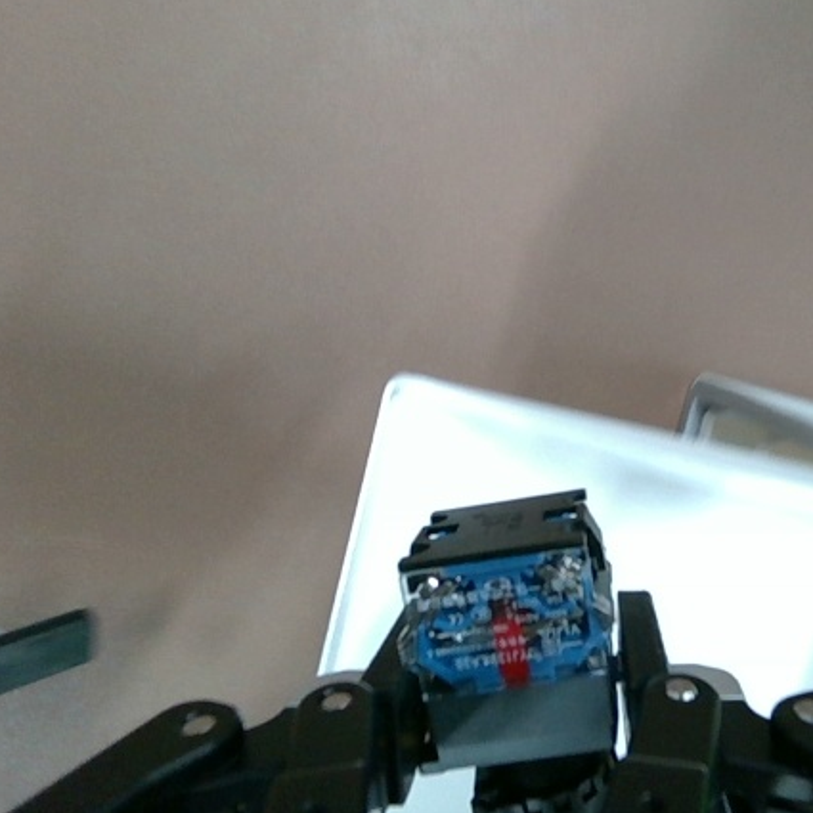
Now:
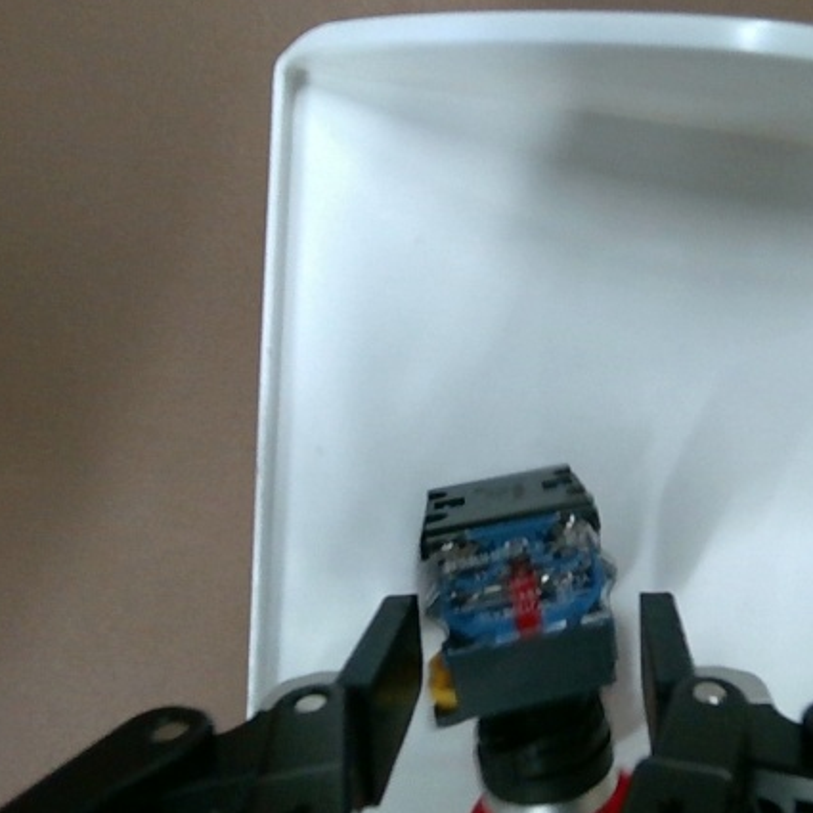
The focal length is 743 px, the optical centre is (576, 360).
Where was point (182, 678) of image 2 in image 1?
hidden
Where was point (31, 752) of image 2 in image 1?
[66, 756]
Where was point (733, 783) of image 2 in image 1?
on the gripper
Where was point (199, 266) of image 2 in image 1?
[270, 397]
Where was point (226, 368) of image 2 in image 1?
[276, 476]
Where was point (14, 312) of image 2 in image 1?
[124, 415]
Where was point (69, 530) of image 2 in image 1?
[131, 585]
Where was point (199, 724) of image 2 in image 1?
on the gripper
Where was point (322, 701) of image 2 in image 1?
on the gripper
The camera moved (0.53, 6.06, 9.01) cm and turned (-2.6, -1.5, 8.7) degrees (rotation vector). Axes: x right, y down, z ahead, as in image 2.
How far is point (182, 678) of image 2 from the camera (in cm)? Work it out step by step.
Same point in image 1: hidden, so can't triangulate
Depth by eye: about 31.1 cm
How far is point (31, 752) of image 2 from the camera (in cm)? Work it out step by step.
Same point in image 1: (66, 756)
Lens distortion: small
Without the rotation = (66, 756) rotated by (2.6, 1.5, -8.7) degrees = (166, 775)
Disparity in x = 166 - 31 = 135 px
Pixels from centre = 166 - 576 = -410 px
Depth = (focal length * move right - pixels from centre * move ahead) / disparity = (743 * 0.53 - (-410) * 9.01) / 135 = (393.79 - (-3694.1)) / 135 = 4087.89 / 135 = 30.3 cm
